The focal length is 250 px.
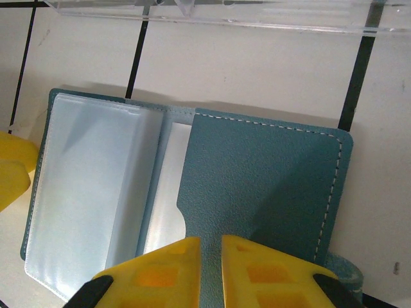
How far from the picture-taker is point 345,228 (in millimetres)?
85

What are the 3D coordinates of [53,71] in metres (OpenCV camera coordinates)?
(-0.096, -0.053, 0.157)

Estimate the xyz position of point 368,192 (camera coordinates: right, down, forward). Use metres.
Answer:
(0.054, 0.012, 0.083)

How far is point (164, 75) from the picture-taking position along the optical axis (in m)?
0.120

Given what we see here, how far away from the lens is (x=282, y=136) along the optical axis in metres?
0.089

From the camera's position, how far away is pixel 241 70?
0.342ft

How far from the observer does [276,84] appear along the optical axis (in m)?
0.098

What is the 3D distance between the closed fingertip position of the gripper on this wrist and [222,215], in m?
0.013

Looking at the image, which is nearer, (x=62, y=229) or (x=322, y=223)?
(x=322, y=223)

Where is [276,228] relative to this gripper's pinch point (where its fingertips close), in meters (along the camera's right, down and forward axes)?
(0.023, -0.010, -0.006)

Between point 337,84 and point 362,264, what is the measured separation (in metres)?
0.061

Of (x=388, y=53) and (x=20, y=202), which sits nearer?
(x=388, y=53)

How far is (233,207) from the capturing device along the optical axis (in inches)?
3.70

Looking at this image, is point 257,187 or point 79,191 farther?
point 79,191

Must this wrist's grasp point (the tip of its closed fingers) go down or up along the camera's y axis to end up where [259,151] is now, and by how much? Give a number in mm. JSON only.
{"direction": "up", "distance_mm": 36}

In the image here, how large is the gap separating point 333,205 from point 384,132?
0.096 ft

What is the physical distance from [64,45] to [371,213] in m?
0.180

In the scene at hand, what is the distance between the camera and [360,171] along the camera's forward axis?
0.084 meters

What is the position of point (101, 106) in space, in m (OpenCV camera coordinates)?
(-0.046, -0.022, 0.113)

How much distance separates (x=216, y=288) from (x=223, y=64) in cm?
9.0

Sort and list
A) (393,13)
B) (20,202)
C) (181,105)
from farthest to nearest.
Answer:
(20,202) → (181,105) → (393,13)

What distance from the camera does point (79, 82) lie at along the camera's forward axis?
14.6 centimetres

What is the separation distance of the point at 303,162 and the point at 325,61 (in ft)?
0.124

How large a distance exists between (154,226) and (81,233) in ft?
0.113

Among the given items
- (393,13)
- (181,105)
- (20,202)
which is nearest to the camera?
(393,13)

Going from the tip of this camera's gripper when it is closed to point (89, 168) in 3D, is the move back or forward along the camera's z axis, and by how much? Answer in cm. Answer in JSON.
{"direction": "forward", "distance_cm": 2.2}

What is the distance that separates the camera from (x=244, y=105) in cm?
10.3
